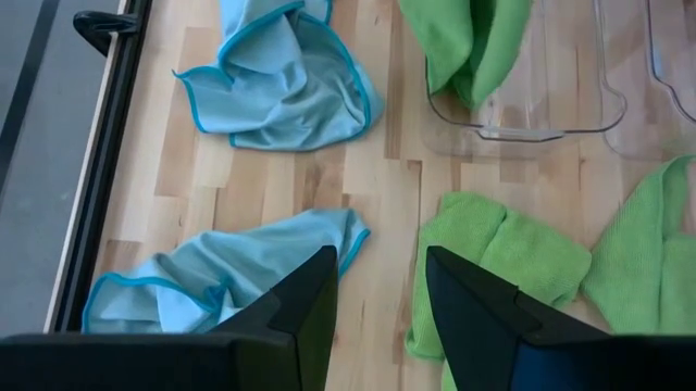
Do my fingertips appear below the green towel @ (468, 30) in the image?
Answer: Yes.
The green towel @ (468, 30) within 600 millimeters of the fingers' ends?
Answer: Yes.
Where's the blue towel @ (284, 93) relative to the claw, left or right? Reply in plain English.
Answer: The blue towel @ (284, 93) is positioned to the gripper's left.
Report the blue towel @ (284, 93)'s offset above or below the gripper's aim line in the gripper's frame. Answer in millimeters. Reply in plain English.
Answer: In the end effector's frame, the vertical correction needed to align with the blue towel @ (284, 93) is 32 millimeters up.
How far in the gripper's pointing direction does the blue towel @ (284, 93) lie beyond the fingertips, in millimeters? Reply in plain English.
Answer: The fingertips would draw even with the blue towel @ (284, 93) after a forward move of 309 millimeters.
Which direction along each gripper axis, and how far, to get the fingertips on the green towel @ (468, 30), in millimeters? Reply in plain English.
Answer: In the end effector's own frame, reaching the green towel @ (468, 30) takes a move of 97 millimeters right, 91 millimeters up and 261 millimeters forward.
